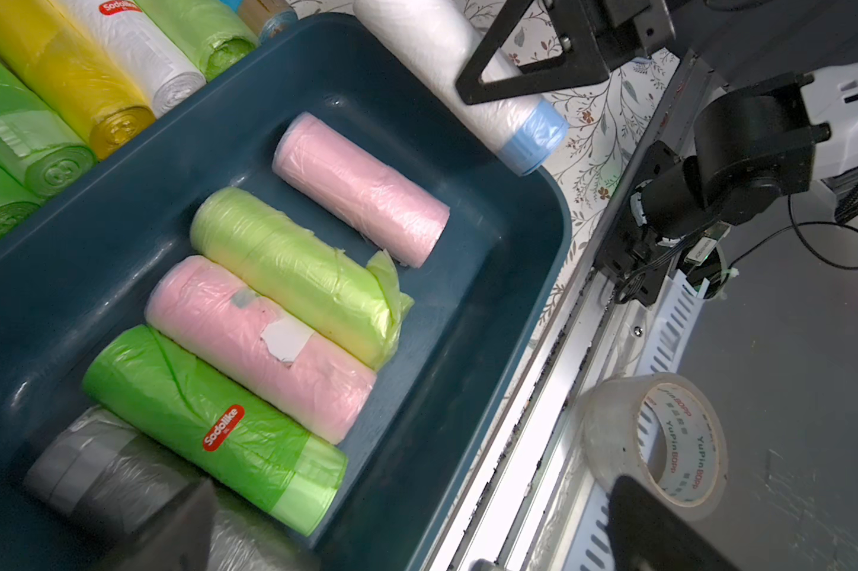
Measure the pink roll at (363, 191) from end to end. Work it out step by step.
Real size: about 13.0 cm
Edge pixels: (283, 134), (435, 242)
Size in pixels = sqrt((435 - 283)^2 + (242 - 134)^2) = 186 px
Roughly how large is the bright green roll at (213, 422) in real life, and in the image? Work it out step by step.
Real size: about 14.2 cm
Edge pixels: (103, 350), (332, 500)
Size in pixels = sqrt((332 - 103)^2 + (500 - 350)^2) = 274 px
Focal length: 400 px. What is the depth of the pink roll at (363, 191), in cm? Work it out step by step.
Distance from the camera = focal length * real size / size in pixels = 400 * 13.0 / 186 = 28.0 cm
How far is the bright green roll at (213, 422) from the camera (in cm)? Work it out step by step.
Distance from the camera = focal length * real size / size in pixels = 400 * 14.2 / 274 = 20.7 cm
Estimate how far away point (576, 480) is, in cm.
31.4
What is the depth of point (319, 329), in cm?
24.1
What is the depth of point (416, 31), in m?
0.23
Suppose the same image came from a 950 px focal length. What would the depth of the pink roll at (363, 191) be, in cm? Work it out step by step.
Distance from the camera = focal length * real size / size in pixels = 950 * 13.0 / 186 = 66.4 cm
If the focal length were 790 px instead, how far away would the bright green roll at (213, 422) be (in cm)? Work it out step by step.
Distance from the camera = focal length * real size / size in pixels = 790 * 14.2 / 274 = 40.9 cm
